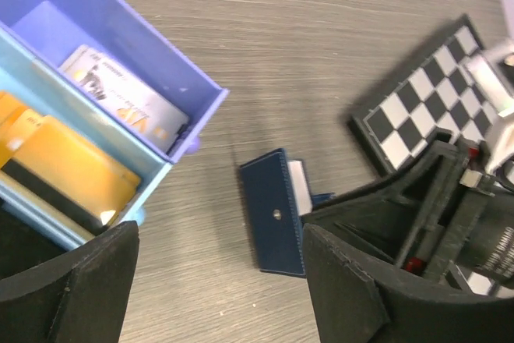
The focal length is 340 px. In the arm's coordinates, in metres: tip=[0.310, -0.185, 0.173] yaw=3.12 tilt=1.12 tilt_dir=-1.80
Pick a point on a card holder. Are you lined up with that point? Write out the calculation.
Card holder: at (279, 196)
Spot straight below the gripper: (147, 242)
Gap right in the image ≈ 0.096 m
Gap up in the image ≈ 0.037 m
Image right, in the arm's axes = (cos(yaw), sin(yaw)) = (cos(3.12), sin(3.12)) = (-1.000, 0.022)
Image up, in the arm's axes = (-sin(yaw), cos(yaw)) = (-0.022, -1.000)
Move = gap right * image right + gap up * image up = 0.096 * (-1.000, 0.022) + 0.037 * (-0.022, -1.000) = (-0.097, -0.035) m
Goal = tip + move = (0.310, -0.185) + (-0.097, -0.035) = (0.213, -0.220) m
Distance to move = sqrt((-0.097)^2 + (-0.035)^2) = 0.103 m
Lined up (within 0.02 m)? 0.103 >= 0.02, so no
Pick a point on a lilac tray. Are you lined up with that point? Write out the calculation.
Lilac tray: at (54, 25)
Spot straight below the gripper: (147, 242)
Gap right in the image ≈ -0.090 m
Gap up in the image ≈ 0.179 m
Image right, in the arm's axes = (cos(yaw), sin(yaw)) = (cos(3.12), sin(3.12)) = (-1.000, 0.022)
Image up, in the arm's axes = (-sin(yaw), cos(yaw)) = (-0.022, -1.000)
Move = gap right * image right + gap up * image up = -0.090 * (-1.000, 0.022) + 0.179 * (-0.022, -1.000) = (0.086, -0.181) m
Goal = tip + move = (0.310, -0.185) + (0.086, -0.181) = (0.396, -0.366) m
Distance to move = sqrt(0.086^2 + (-0.181)^2) = 0.200 m
Lined up (within 0.02 m)? 0.200 >= 0.02, so no
